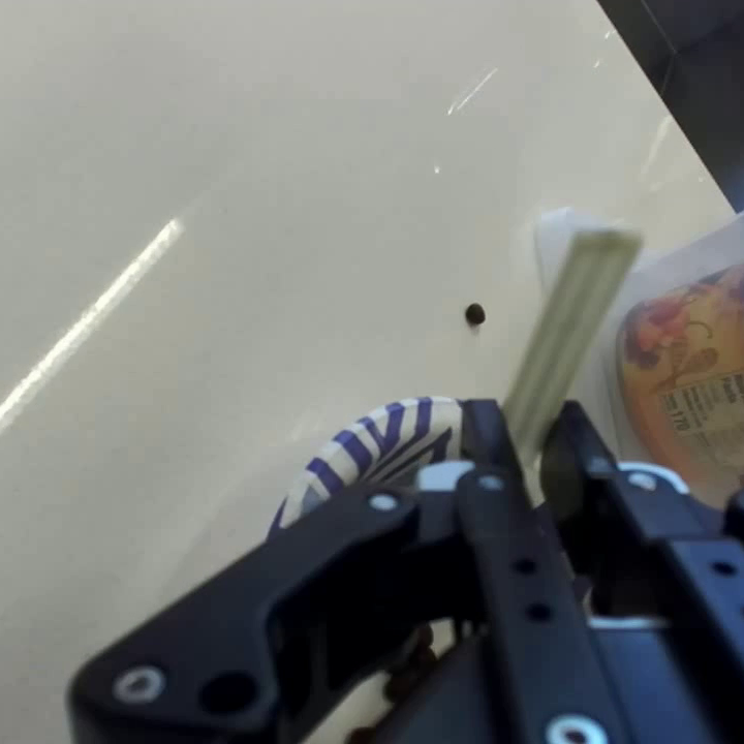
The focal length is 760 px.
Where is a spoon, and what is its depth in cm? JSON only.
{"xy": [569, 335], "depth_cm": 15.2}
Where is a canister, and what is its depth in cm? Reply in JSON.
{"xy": [711, 373], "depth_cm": 28.4}
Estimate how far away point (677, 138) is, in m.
0.470
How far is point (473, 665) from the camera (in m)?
0.088
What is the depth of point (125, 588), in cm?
17.7
